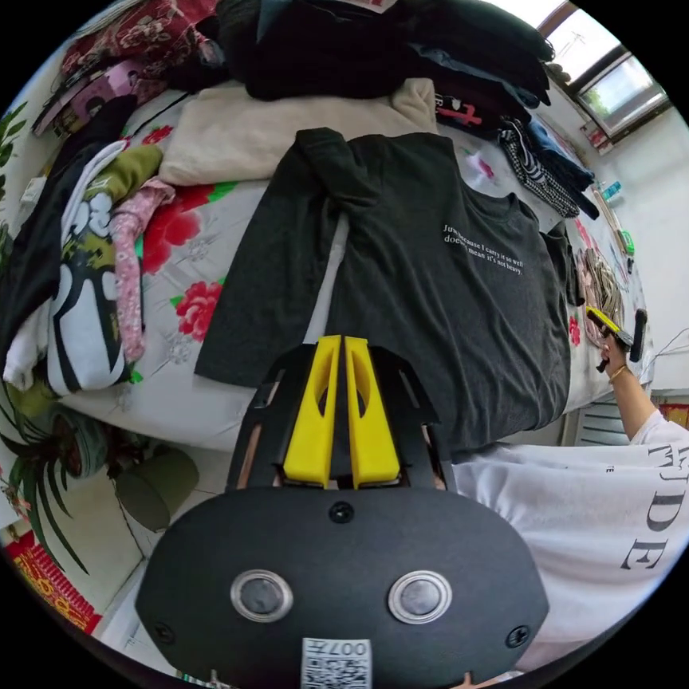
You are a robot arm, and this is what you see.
By my estimate, the spot at (215, 263) is 28.3 cm from the camera.
By my estimate, the spot at (243, 255) is 28.3 cm from the camera.
By my estimate, the spot at (207, 180) is 26.7 cm from the camera.
